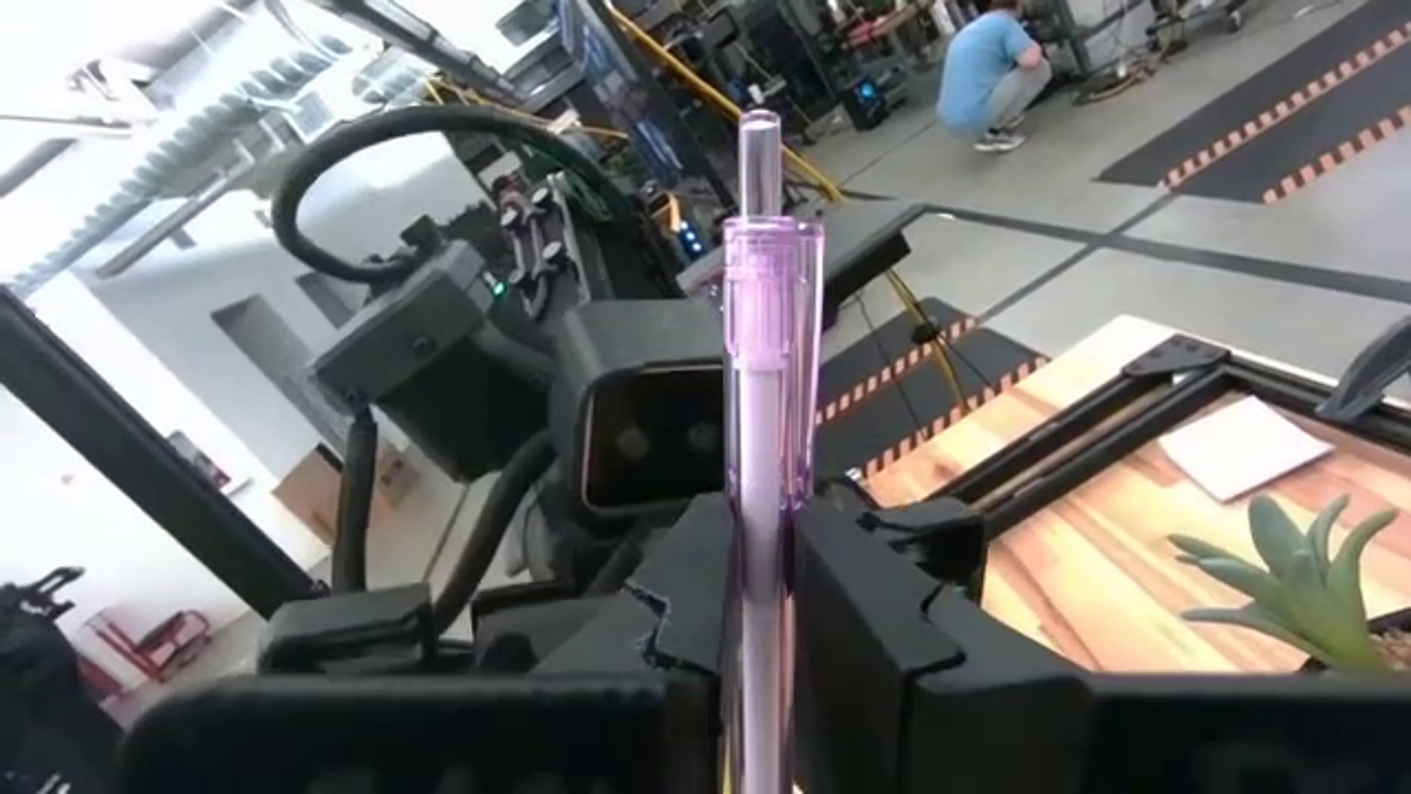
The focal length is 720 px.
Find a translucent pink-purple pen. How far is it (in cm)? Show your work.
Location: (772, 309)
Endpoints: (728, 453), (808, 453)
Size in pixels = 808 - 728 = 80 px
True size ≈ 1.2 cm
Distance = focal length · true size / size in pixels = 720 · 1.2 / 80 = 10.8 cm
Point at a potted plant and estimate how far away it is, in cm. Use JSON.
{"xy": [1306, 607], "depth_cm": 20.3}
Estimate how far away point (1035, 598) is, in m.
0.534
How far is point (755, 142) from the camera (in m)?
0.106
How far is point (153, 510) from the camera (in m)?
0.506
